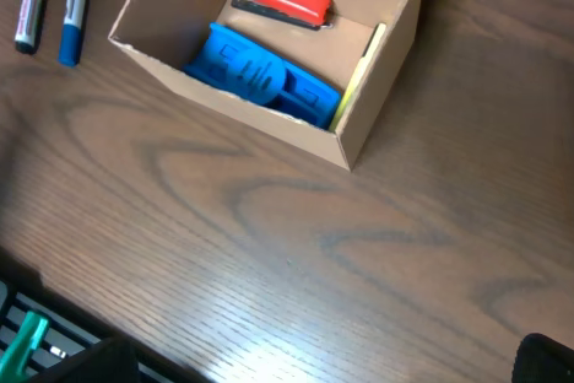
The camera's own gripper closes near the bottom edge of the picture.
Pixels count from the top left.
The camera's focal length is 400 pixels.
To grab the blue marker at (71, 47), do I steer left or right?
Pretty sure it's left.
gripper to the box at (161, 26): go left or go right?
Left.
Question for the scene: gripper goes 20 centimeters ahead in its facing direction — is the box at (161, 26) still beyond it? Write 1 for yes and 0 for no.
1
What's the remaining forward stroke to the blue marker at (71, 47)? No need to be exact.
Roughly 36 centimeters.
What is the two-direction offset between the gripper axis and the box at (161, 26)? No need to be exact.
Move the gripper 14 centimeters to the left and 8 centimeters up.
